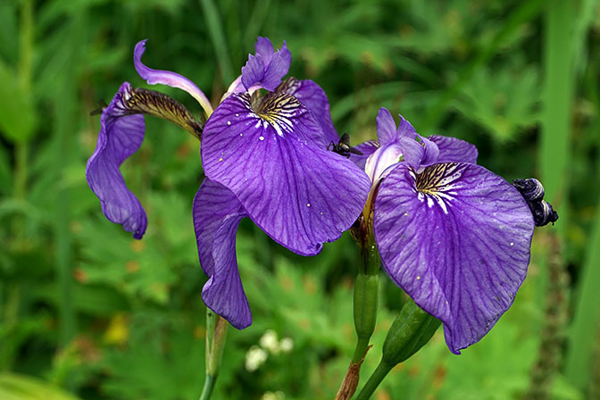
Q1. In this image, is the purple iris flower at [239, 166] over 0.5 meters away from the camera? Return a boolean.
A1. false

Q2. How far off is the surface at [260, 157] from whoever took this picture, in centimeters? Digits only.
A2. 27

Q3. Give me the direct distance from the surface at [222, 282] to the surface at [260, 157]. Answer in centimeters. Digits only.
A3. 4

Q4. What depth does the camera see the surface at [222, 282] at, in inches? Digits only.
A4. 11

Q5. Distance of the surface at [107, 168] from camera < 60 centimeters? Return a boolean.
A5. true

